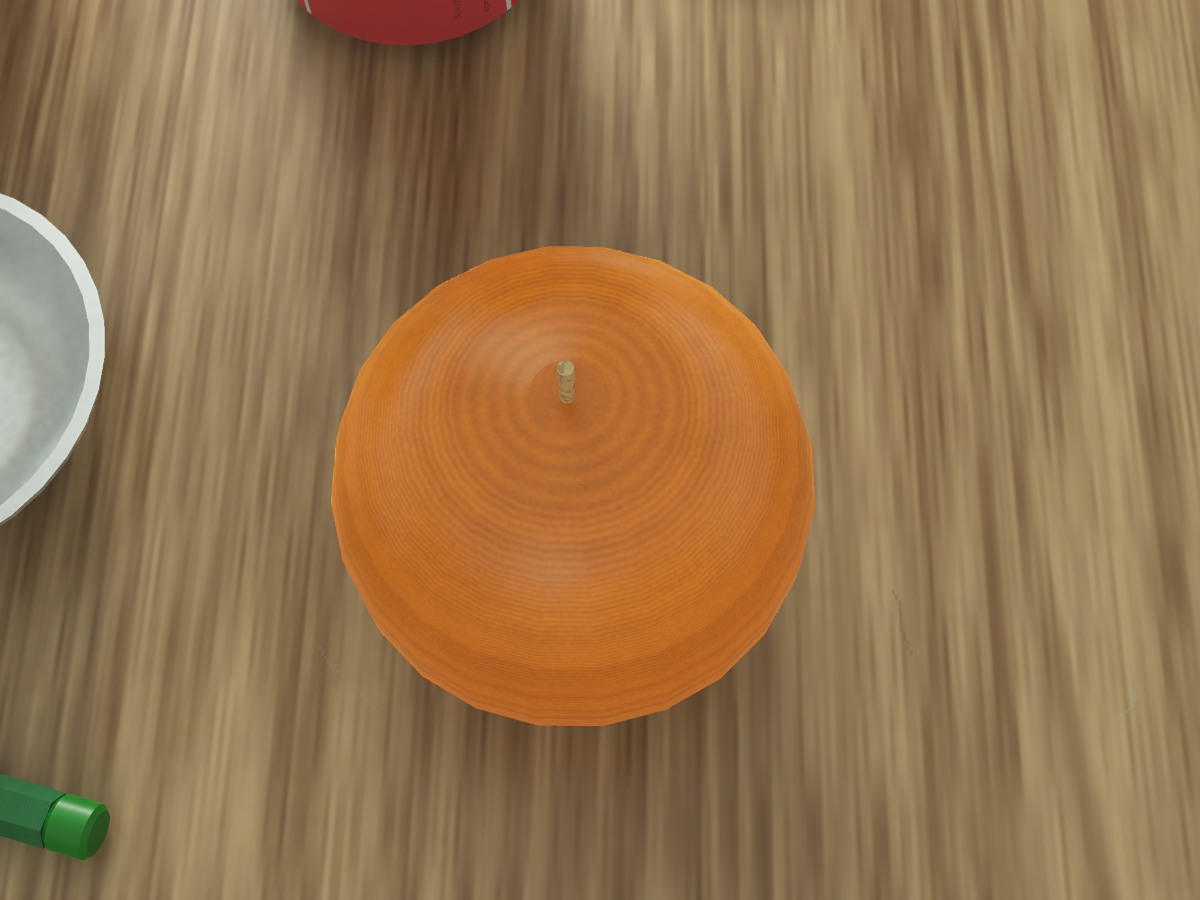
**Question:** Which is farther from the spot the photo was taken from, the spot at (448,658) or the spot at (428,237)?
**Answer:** The spot at (428,237).

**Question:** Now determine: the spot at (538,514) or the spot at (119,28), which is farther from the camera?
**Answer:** The spot at (119,28).

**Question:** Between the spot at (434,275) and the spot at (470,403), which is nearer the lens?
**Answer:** The spot at (470,403).

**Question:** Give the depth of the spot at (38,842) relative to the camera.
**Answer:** ~273mm.

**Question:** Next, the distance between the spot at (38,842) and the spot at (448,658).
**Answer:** ~94mm.

